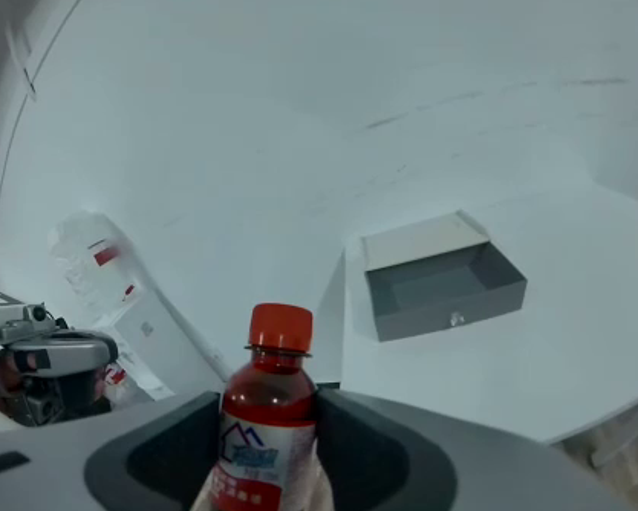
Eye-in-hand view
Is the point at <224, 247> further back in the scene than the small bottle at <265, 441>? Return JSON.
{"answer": true}
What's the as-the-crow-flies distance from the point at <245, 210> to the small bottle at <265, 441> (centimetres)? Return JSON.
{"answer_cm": 68.8}
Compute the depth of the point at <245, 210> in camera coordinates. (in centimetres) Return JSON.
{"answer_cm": 69.4}
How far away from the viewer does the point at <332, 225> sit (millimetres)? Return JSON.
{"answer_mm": 694}
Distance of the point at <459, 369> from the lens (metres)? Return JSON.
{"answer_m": 0.262}
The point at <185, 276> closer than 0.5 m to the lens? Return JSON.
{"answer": false}
